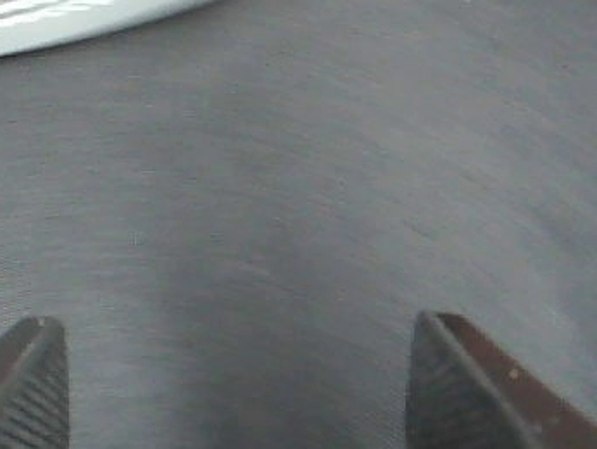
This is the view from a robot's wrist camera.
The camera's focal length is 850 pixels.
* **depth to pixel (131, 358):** 0.325 m
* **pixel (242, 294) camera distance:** 0.335 m
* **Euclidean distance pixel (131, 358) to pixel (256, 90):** 0.123 m
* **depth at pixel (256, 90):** 0.362 m
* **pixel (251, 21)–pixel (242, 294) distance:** 0.123 m
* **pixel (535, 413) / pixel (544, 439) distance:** 0.005 m
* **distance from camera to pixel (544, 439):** 0.088 m
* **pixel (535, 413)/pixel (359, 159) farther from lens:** pixel (359, 159)
